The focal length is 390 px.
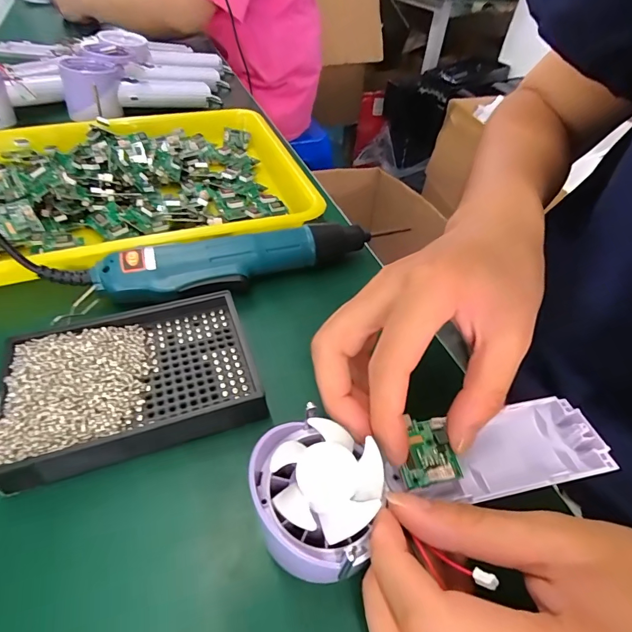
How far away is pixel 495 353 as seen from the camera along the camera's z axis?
19.0 centimetres

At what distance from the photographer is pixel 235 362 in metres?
0.24

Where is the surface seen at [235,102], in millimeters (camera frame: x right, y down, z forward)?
(-122, -320, 587)

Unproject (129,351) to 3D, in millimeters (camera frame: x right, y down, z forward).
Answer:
(-115, 22, 236)

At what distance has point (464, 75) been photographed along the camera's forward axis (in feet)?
4.29

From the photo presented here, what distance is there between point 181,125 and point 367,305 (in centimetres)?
39.7

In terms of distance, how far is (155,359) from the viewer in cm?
23.7

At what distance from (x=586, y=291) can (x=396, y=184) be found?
3.073 ft

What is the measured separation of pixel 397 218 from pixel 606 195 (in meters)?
0.98

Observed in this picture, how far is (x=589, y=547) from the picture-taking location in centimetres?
14.1

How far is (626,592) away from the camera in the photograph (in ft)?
0.43

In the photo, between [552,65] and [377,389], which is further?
[552,65]

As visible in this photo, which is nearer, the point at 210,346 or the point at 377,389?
the point at 377,389

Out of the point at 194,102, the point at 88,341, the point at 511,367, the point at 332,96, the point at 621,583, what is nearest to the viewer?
the point at 621,583

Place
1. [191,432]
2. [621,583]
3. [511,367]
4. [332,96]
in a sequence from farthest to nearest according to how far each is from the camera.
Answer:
[332,96], [191,432], [511,367], [621,583]

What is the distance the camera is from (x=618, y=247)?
240mm

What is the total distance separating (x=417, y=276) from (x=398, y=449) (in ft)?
0.26

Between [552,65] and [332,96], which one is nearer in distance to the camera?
[552,65]

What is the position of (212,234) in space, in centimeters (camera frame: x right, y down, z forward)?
(-8.1, -6.4, 30.6)

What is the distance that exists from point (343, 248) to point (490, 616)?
0.840 ft

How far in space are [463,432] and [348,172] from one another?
991 mm

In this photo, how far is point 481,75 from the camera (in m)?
1.30

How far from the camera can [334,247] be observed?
1.059 feet
